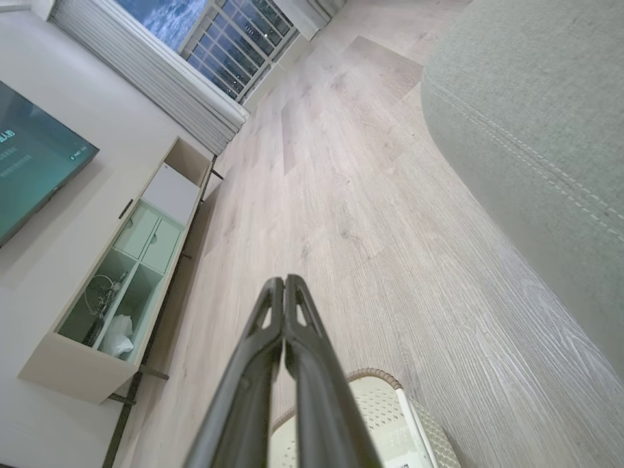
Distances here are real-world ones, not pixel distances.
What's the straight distance from the spot at pixel (71,20) over to the spot at pixel (15,378)? Tell me briefly.
Answer:
Straight line: 3.38 m.
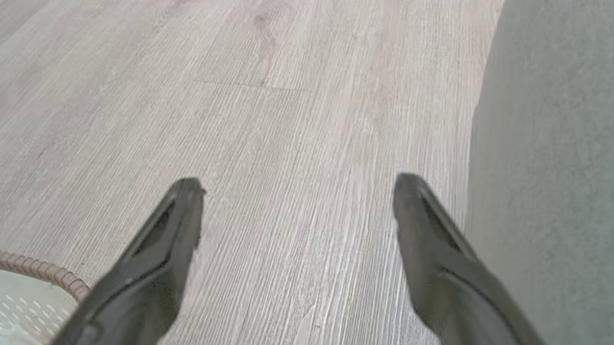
What's the straight distance from the spot at pixel (613,47) over to the spot at pixel (276,268)? Tell me briefly.
Answer:
Straight line: 0.38 m.
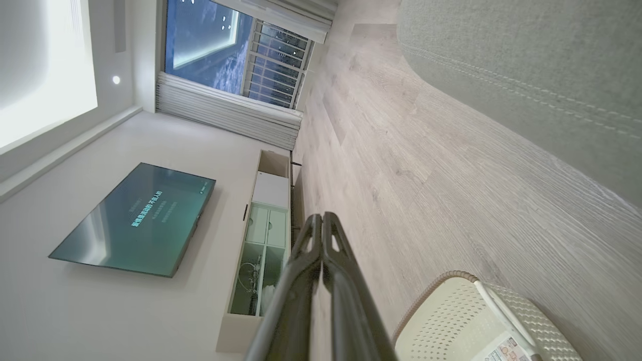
What's the straight distance from the wall television at (135,221) over to the spot at pixel (326,102)? Tell me briefly.
Answer:
Straight line: 1.89 m.
